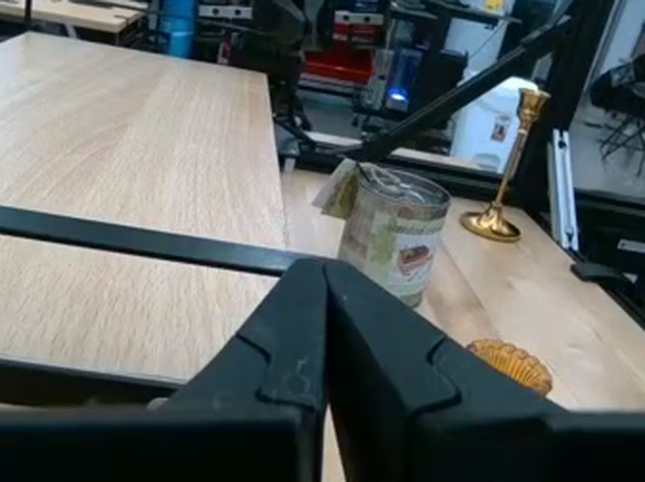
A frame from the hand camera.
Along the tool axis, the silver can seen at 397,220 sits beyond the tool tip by 337 mm.
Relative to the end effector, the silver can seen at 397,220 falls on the right.
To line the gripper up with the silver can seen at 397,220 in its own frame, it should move 87 mm right and 130 mm down.
